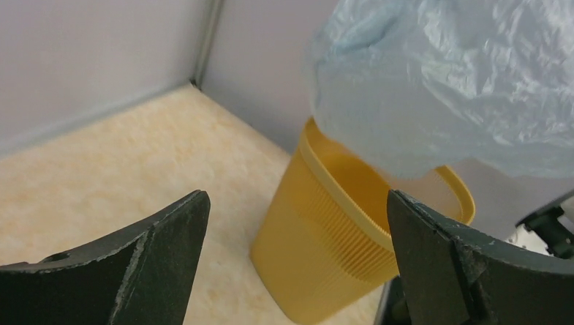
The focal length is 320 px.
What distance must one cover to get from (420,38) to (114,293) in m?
0.298

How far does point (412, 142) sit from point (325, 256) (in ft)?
0.646

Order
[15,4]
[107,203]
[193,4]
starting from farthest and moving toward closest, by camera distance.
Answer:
[193,4]
[107,203]
[15,4]

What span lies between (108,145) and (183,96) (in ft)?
0.869

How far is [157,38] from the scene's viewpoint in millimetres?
735

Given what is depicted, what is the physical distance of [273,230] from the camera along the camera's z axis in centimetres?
50.6

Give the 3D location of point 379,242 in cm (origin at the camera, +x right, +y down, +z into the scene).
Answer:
(10.4, 8.9, 34.9)

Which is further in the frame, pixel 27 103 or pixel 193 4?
pixel 193 4

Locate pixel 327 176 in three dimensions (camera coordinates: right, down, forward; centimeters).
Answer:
(4.8, 1.7, 37.4)

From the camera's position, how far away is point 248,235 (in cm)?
63.2

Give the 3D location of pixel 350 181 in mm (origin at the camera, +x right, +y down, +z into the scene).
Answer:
(122, 37, 600)

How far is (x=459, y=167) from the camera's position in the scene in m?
0.724

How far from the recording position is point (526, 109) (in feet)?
0.878

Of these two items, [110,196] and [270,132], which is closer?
[110,196]

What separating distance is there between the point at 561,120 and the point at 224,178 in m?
0.590

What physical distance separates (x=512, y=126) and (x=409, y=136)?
8.9 cm

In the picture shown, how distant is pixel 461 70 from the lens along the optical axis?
27.6 cm

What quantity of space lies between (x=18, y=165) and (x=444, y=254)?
0.684 m

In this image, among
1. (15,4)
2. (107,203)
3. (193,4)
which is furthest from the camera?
(193,4)

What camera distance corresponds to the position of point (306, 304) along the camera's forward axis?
498 mm

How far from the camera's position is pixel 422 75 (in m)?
0.279

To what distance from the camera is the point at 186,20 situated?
782mm
